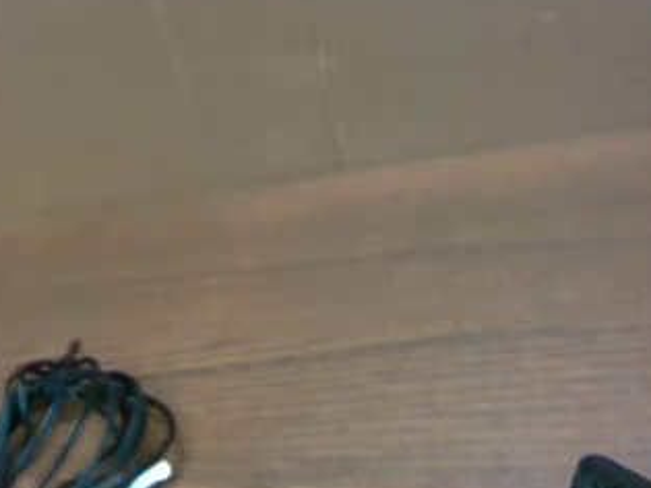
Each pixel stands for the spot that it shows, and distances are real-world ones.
* **pixel (201, 381) / pixel (397, 110) distance:** 0.320 m.
* **further back: pixel (226, 205) or pixel (290, 251):** Pixel (226, 205).
* **pixel (201, 381) depth from viewpoint:** 0.433 m.
* **pixel (151, 331) or pixel (397, 110) farther away:** Pixel (397, 110).
* **distance camera to pixel (383, 139):** 0.643 m.
* **distance camera to pixel (389, 232):** 0.543 m.
